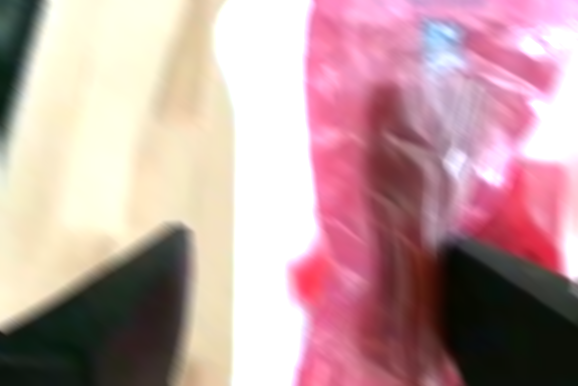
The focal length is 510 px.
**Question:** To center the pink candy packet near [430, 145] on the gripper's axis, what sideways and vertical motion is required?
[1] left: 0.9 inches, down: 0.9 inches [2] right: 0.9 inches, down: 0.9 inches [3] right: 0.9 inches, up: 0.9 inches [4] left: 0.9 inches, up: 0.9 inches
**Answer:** [3]

